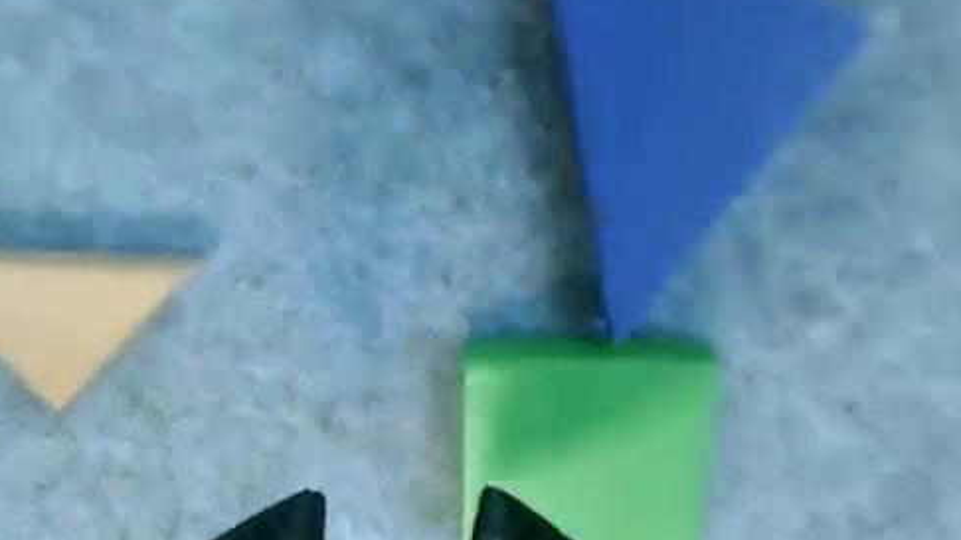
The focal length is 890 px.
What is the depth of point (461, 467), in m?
0.14
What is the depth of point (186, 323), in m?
0.14
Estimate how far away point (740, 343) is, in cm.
12.9
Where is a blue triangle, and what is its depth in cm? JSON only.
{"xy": [681, 72], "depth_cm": 11.2}
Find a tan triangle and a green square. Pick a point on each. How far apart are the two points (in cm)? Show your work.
Tan triangle: pixel (52, 307), depth ≈ 13.4 cm
Green square: pixel (590, 455), depth ≈ 12.9 cm
Offset in the image plane ≈ 8.3 cm
Depth offset = 13.4 - 12.9 = 0.5 cm
Distance = √(offset in the image plane² + depth offset²) = √(8.3² + 0.5²) = 8.3 cm
